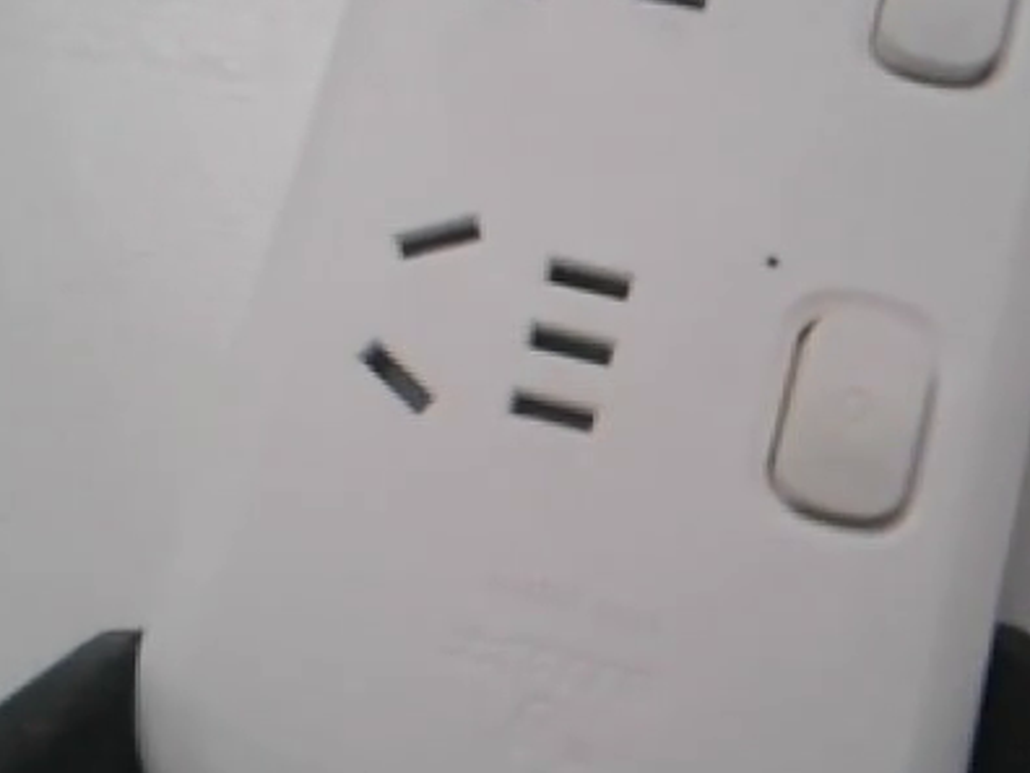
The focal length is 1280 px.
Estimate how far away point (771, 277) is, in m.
0.113
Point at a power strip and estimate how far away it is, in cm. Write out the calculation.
Pixel: (570, 633)
Opposite edges: (255, 304), (1023, 455)
Size in pixels = sqrt((1023 - 255)^2 + (455 - 304)^2) = 783 px
Actual size: about 6.9 cm
Depth = focal length * actual size / size in pixels = 1280 * 6.9 / 783 = 11.3 cm
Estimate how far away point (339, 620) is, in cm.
10.4
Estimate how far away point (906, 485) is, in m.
0.110
